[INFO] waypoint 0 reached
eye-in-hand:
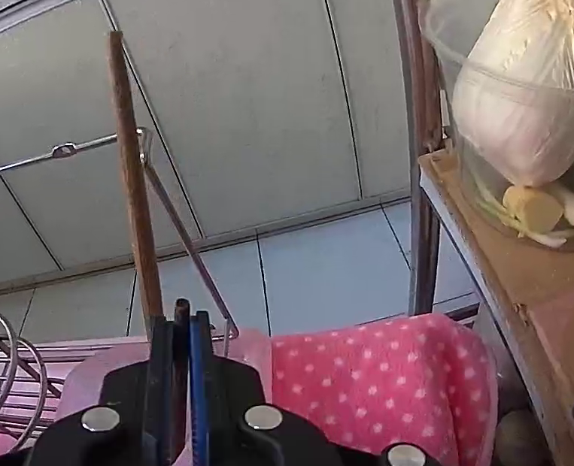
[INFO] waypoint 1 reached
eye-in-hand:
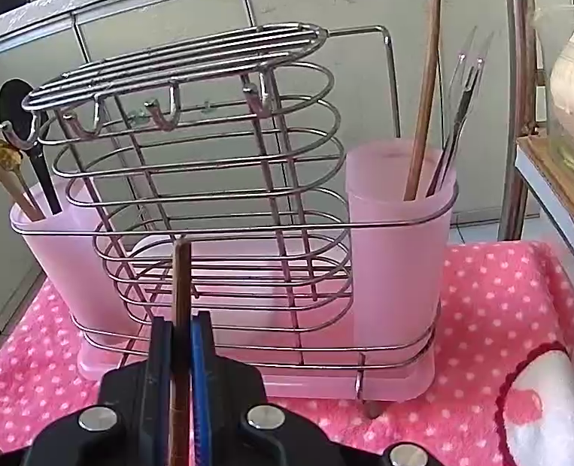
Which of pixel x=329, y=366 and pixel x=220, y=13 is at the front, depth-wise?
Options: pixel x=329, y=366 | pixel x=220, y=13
pixel x=329, y=366
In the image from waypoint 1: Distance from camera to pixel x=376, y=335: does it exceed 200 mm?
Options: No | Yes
Yes
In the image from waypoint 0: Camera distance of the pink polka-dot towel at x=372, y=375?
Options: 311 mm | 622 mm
311 mm
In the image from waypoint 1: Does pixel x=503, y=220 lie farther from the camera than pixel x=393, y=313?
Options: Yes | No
Yes
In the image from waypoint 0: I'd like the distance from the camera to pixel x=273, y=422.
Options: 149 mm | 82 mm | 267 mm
82 mm
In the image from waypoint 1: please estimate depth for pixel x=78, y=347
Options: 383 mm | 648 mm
383 mm
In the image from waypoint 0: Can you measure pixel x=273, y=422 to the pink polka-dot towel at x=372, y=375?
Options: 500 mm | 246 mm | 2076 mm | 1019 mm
246 mm
